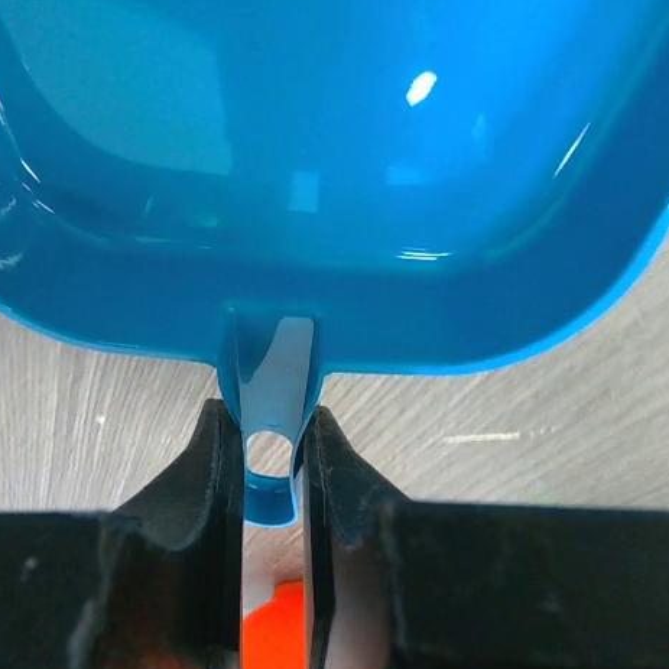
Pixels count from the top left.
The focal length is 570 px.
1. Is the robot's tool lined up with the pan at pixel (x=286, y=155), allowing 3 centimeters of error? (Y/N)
N
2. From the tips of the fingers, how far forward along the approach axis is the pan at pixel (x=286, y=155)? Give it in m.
Around 0.013 meters to go.
